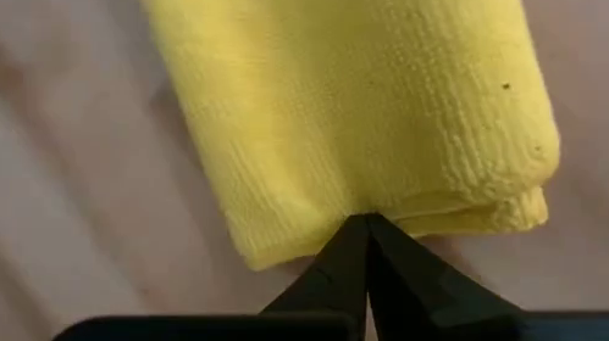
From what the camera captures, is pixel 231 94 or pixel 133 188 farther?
pixel 133 188

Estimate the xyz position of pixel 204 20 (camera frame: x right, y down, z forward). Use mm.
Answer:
(-26, -40, 105)

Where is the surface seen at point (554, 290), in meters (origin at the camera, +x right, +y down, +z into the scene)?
(0.065, 0.031, 0.098)

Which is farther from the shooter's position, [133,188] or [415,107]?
[133,188]

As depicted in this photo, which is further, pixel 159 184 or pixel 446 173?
pixel 159 184

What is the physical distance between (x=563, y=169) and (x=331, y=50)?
2.58 inches

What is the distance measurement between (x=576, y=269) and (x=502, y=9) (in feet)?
0.222

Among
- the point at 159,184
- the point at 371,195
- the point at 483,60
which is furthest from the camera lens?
the point at 159,184

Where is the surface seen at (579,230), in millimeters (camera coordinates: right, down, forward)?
(69, 15, 94)

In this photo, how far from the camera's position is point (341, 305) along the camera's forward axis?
6.0cm

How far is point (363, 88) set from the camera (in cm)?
9.9

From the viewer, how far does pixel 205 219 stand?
0.414ft

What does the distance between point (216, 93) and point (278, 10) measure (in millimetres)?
28

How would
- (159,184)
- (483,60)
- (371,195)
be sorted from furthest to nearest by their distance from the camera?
(159,184)
(371,195)
(483,60)

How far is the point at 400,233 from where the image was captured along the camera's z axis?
0.090 m

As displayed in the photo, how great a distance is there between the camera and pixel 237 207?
11.0 centimetres

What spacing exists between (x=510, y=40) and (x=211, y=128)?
7.6 cm

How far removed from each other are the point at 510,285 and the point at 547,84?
2.08 inches

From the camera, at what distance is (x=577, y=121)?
91 millimetres

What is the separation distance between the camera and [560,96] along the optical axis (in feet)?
0.300

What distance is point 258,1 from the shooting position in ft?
0.346

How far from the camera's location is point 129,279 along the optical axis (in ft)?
0.456

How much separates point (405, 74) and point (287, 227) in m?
0.050
